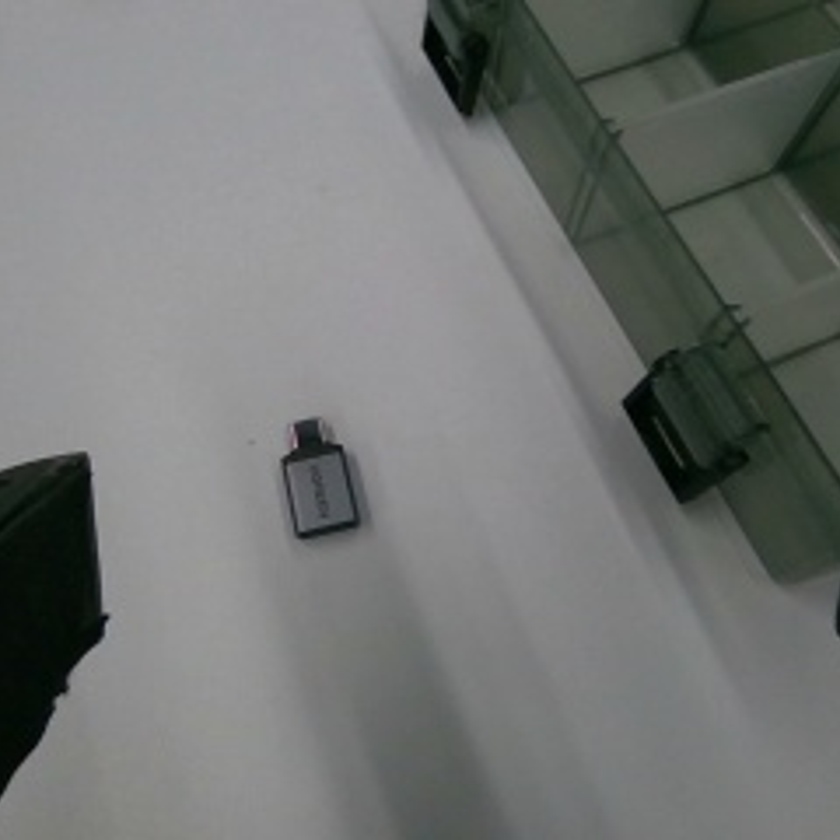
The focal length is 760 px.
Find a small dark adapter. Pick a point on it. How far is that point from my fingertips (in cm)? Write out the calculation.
Where the fingertips would meet: at (451, 464), depth ≈ 11.2 cm
Small dark adapter: at (316, 474), depth ≈ 17.0 cm
Ahead = object depth - fingertip depth = 17.0 - 11.2 = 5.8 cm
Right of the fingertips ≈ -2.5 cm
Down from the fingertips ≈ 0.6 cm
Distance = √(ahead² + right² + down²) = √(5.8² + (-2.5)² + 0.6²) = 6.3 cm
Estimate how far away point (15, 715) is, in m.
0.072
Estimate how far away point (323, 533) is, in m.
0.169
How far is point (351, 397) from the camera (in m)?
0.183
